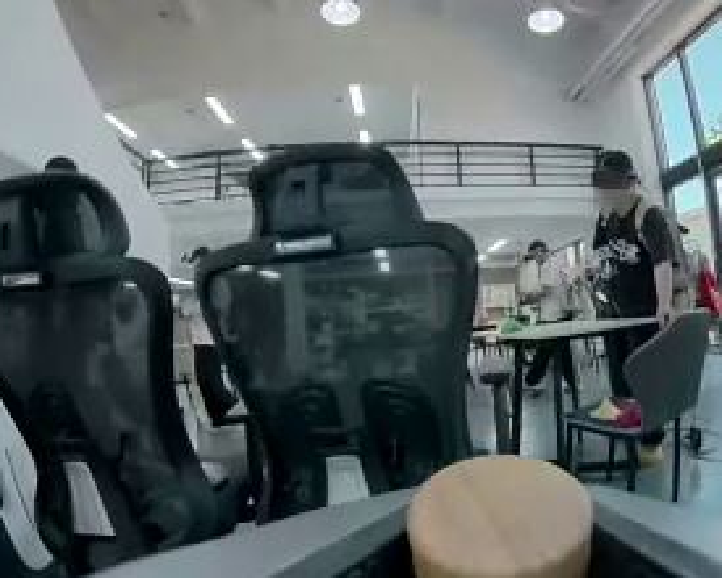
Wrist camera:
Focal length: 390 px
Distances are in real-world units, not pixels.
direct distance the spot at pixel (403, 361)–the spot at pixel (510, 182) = 5.51 metres
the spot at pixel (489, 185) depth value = 5.52 metres
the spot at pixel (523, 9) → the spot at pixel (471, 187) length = 2.82 metres
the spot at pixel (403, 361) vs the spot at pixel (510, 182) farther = the spot at pixel (510, 182)
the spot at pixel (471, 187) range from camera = 5.53 metres
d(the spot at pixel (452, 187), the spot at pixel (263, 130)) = 2.89 metres
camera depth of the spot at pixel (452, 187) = 5.56 metres
